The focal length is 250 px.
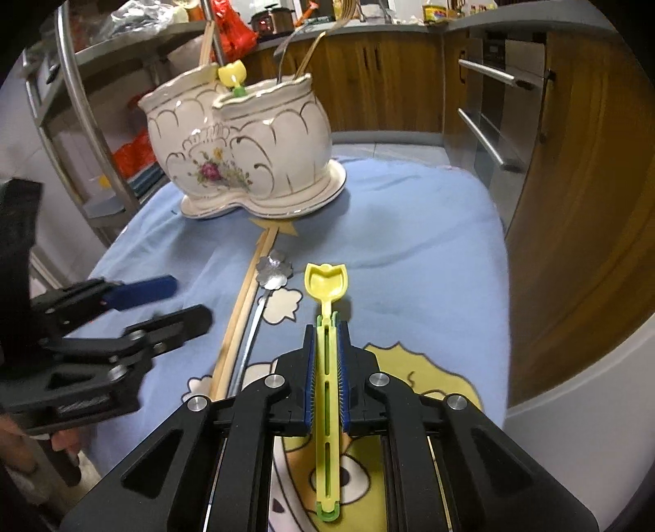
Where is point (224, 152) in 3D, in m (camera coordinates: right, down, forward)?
(-0.077, -0.087, 0.162)

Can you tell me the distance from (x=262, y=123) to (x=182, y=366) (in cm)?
16.9

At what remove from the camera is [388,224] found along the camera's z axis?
0.636ft

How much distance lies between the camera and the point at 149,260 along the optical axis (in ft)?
0.71

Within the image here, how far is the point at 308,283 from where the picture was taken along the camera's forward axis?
0.457 ft

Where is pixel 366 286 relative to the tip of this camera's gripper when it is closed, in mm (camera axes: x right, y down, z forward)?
(23, -26, 32)

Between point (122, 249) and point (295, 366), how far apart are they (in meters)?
0.29

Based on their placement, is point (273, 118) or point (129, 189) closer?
point (273, 118)

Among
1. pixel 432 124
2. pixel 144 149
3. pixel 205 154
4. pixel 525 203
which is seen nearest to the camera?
pixel 205 154

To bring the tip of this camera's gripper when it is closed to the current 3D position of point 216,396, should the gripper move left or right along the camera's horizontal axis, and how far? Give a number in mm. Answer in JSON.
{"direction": "left", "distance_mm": 67}

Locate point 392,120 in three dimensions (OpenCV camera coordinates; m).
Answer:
(0.377, -0.891, 1.270)

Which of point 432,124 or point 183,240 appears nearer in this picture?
point 183,240

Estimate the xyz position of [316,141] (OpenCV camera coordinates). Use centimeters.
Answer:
(-0.9, -9.3, 16.5)

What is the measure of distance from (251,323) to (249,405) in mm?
94

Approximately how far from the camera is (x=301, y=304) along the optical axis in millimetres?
160

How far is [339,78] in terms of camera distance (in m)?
1.12

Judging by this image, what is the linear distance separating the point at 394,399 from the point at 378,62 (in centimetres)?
151.1

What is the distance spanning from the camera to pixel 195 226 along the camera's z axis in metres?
0.24

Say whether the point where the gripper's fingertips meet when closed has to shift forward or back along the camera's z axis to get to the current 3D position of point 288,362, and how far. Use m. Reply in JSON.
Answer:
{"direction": "back", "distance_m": 0.039}

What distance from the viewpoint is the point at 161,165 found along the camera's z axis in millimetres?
180

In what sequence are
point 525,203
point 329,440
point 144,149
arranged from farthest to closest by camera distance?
point 144,149 > point 525,203 > point 329,440

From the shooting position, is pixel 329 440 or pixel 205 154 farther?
pixel 205 154

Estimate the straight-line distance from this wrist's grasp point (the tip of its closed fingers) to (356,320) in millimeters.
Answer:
24

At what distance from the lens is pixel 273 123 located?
0.468 feet

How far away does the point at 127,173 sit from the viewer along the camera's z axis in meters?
0.48

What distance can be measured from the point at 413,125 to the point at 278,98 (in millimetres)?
1456

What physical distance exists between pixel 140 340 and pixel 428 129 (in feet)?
5.27
